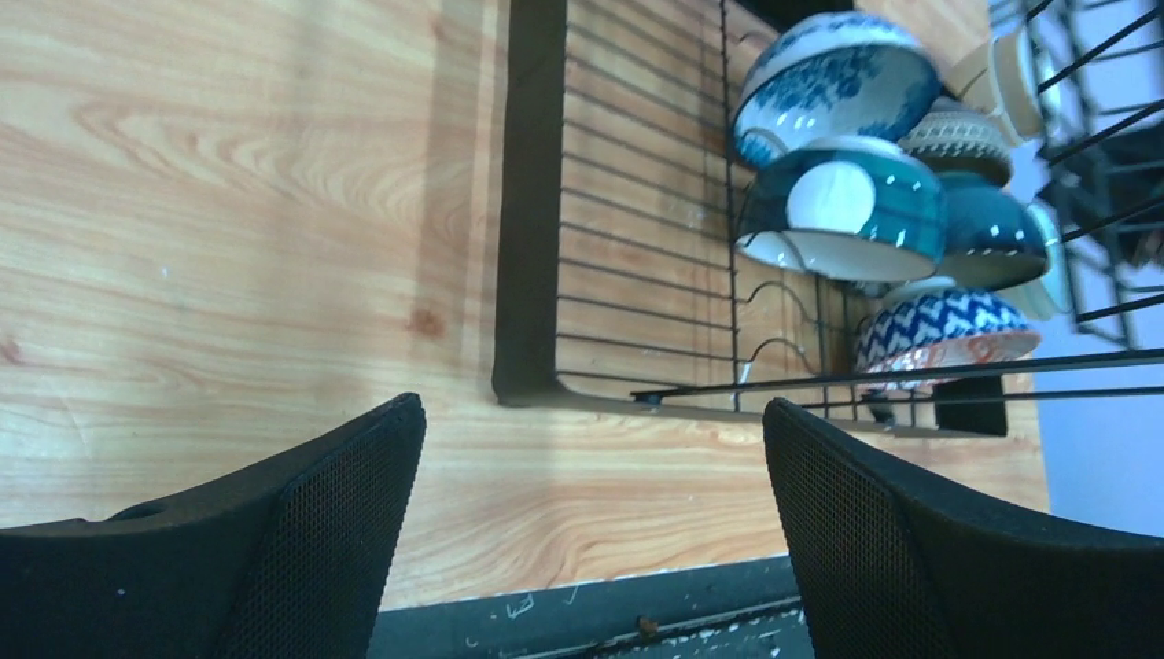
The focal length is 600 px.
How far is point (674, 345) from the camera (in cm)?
34.5
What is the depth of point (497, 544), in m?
0.262
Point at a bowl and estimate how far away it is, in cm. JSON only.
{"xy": [842, 81], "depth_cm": 36.5}
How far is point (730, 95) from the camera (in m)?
0.414
